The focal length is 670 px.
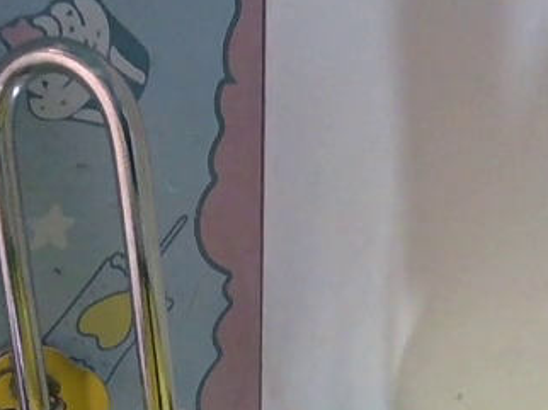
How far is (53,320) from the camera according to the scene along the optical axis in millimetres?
113

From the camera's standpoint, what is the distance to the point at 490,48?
0.068 m

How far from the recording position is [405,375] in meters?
0.089

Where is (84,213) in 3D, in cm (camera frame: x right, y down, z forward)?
(-3.2, 0.2, 11.1)

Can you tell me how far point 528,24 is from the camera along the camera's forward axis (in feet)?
0.209

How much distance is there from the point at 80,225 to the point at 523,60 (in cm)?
7.5

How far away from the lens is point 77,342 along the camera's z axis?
115mm

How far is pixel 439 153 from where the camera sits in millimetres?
77

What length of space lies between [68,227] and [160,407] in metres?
0.040

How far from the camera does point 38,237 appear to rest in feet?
0.359

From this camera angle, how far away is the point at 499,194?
0.229ft

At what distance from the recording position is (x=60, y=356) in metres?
0.114

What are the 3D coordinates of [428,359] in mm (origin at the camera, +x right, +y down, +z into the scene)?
(20, 20, 84)

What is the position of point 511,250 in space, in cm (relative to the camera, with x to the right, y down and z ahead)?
(2.4, 0.5, 7.0)
